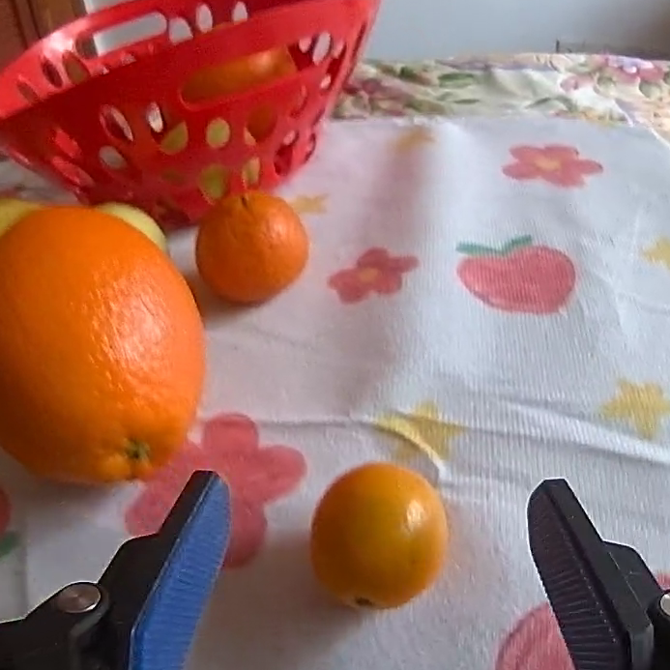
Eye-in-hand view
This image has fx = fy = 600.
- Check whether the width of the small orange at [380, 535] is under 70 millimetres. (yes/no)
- Yes.
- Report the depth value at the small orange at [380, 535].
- Around 125 millimetres.
